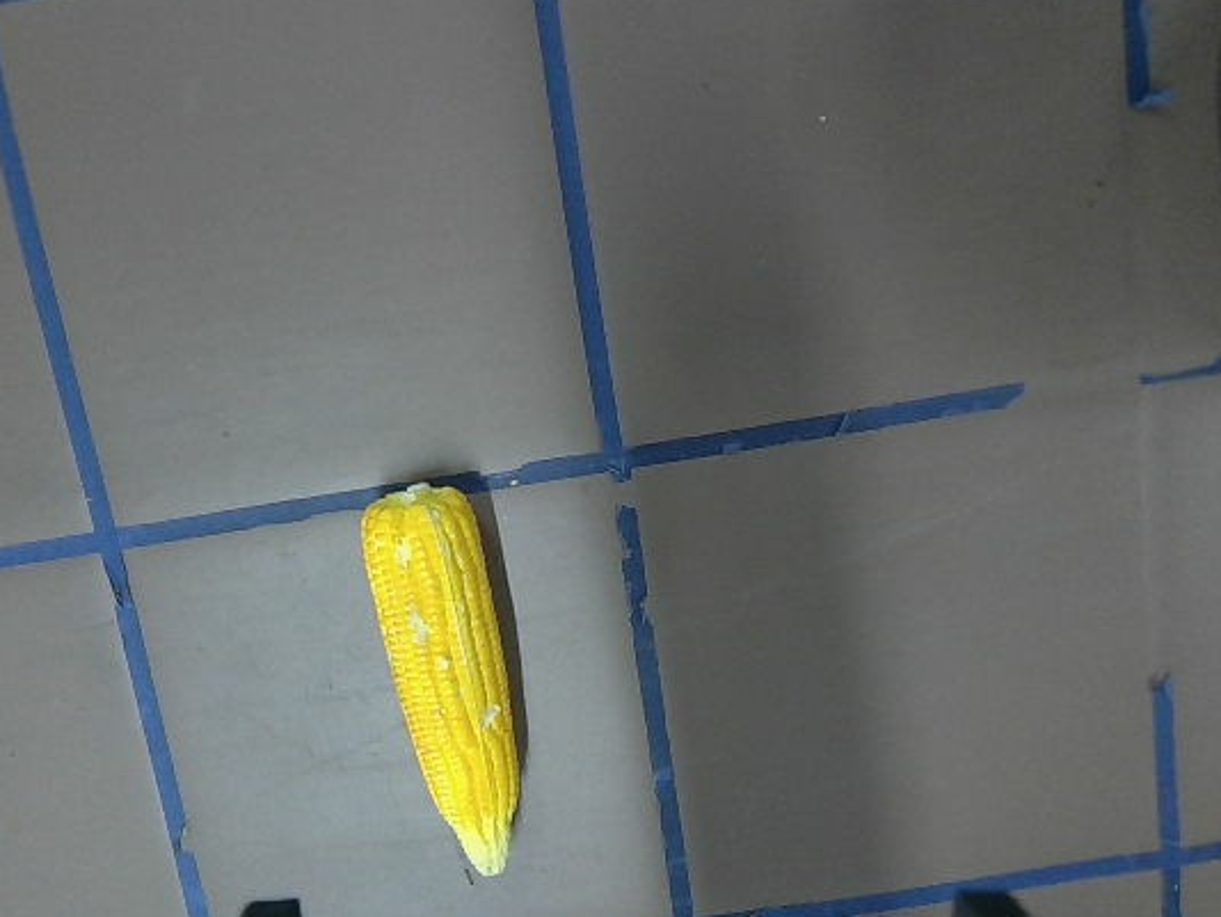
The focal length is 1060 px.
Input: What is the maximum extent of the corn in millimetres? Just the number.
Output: 187
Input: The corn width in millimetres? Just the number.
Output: 47
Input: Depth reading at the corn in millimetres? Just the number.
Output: 448
